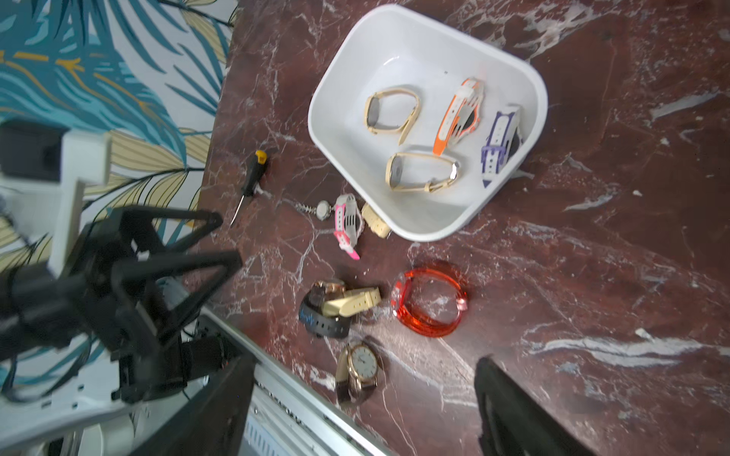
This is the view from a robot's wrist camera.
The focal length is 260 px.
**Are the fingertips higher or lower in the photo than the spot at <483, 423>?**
higher

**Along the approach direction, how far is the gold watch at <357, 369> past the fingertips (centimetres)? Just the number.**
12.7

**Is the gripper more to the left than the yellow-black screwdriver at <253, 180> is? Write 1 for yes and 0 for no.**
0

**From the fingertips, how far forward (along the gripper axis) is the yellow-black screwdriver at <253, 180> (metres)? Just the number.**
0.399

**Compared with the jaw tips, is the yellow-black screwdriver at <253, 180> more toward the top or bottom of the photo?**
top

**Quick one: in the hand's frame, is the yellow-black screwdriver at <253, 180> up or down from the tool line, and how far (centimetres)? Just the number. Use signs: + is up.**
-5.8

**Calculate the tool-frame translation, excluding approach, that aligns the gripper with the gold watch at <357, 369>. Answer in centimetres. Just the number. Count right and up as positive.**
[-0.2, -17.7]

